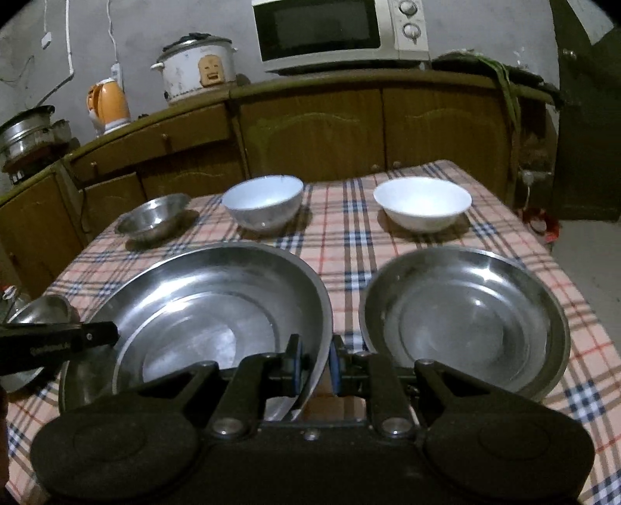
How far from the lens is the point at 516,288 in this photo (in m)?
0.257

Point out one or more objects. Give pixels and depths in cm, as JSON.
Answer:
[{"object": "rice cooker", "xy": [198, 65], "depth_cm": 69.0}, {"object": "large steel plate", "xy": [205, 310], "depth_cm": 21.3}, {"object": "orange kettle", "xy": [108, 103], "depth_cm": 72.9}, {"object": "microwave", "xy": [337, 35], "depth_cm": 55.8}]

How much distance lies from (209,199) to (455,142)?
62.3cm

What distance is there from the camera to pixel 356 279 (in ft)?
1.091

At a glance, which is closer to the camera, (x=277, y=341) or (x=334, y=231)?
(x=277, y=341)

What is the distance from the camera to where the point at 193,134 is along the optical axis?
671 mm

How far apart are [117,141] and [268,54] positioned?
0.535 metres

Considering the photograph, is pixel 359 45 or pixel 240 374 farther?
pixel 359 45

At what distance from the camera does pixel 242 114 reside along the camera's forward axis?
0.653 metres

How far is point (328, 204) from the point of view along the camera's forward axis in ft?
1.633

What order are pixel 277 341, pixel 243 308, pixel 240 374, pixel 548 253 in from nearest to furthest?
pixel 240 374
pixel 277 341
pixel 243 308
pixel 548 253

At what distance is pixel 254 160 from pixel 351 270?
1.710ft

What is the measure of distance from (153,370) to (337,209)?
385 millimetres

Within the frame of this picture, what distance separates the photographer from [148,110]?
1.063 m

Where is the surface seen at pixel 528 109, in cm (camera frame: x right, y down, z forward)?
(70.9, -53.6, 63.2)

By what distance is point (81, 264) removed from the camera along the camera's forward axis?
1.508 ft

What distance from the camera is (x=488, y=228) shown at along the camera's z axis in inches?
14.87

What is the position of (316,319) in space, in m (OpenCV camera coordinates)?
(0.003, 0.025, 0.158)
